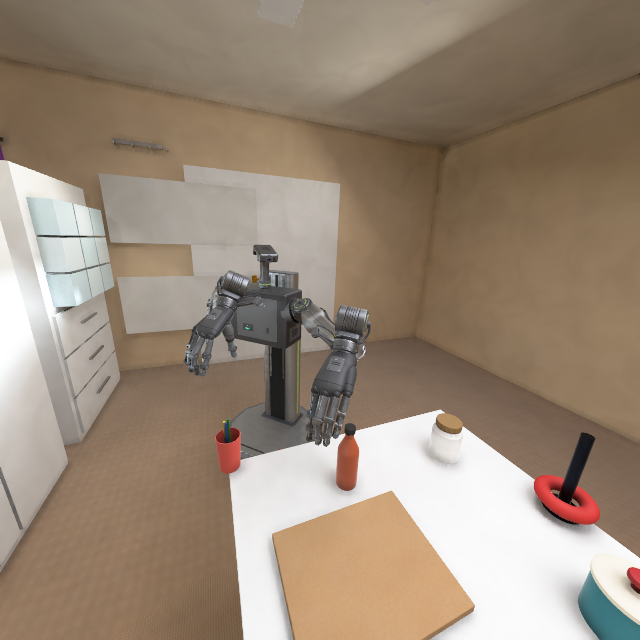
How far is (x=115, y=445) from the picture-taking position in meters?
1.90

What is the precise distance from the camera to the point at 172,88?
7.834ft

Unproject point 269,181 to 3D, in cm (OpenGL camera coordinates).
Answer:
(-53.6, 147.1, -286.6)

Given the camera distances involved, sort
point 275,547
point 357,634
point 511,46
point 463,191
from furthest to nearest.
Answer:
point 463,191 → point 511,46 → point 275,547 → point 357,634

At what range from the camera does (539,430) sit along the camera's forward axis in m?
2.22

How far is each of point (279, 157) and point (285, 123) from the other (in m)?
0.34

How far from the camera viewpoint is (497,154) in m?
2.95

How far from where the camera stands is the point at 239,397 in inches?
99.46

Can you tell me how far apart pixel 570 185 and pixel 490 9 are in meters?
1.65

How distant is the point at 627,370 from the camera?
2132 mm

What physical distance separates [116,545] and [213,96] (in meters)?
3.37

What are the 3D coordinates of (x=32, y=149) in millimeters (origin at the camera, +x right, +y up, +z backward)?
(-2379, 1411, -2233)

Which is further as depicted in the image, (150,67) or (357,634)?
(150,67)

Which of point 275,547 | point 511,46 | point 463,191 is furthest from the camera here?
point 463,191

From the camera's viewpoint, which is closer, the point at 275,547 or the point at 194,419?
the point at 275,547

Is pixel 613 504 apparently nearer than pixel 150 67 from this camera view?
Yes

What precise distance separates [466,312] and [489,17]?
8.785ft

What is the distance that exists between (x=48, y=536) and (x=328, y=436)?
1748 millimetres

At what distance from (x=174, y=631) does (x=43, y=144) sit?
339.9 centimetres

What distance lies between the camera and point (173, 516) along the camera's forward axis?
143.6 cm

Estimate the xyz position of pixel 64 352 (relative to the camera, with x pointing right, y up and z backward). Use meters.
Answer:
(-1.673, -0.213, -1.767)

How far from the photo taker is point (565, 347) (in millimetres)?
2501

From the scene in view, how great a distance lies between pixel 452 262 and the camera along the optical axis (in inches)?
141.72
